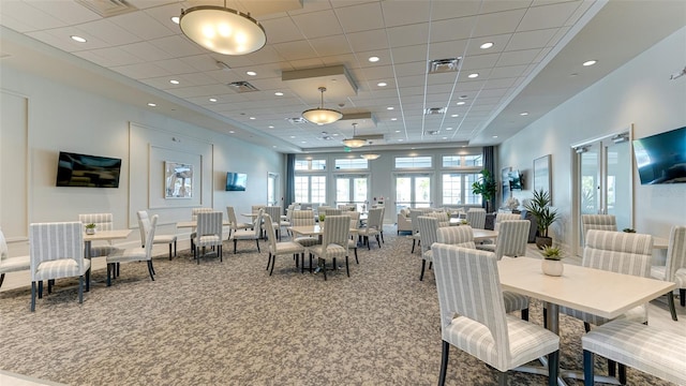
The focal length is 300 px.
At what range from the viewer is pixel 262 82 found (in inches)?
223

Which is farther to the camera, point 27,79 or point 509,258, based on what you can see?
point 27,79

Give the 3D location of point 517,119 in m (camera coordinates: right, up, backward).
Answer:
(4.67, 1.97, -7.93)

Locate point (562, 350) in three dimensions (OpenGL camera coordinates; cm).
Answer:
(190, -136, -257)

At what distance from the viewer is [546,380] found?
7.14 feet

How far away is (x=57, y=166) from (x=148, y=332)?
4552 mm

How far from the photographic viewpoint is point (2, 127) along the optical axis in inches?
186

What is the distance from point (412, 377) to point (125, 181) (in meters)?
7.29

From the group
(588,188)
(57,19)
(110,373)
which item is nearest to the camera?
(110,373)

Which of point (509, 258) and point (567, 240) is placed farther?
point (567, 240)

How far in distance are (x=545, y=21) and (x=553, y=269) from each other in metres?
3.24

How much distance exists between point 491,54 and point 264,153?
9.96 m

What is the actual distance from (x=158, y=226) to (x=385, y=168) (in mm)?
9212

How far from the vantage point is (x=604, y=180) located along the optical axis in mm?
5273

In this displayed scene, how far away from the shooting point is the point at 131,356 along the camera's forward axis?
2.52 m

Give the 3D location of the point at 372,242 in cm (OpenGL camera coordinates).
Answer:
(82, -139, -826)

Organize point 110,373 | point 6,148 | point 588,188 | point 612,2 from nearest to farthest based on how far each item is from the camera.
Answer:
point 110,373, point 612,2, point 6,148, point 588,188

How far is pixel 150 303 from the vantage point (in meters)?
3.71

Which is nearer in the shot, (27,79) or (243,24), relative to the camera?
(243,24)

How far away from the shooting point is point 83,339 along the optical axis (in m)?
2.82

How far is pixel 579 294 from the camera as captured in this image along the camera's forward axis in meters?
1.73

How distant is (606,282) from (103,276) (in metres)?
6.51

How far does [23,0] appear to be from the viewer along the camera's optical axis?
3.31 m
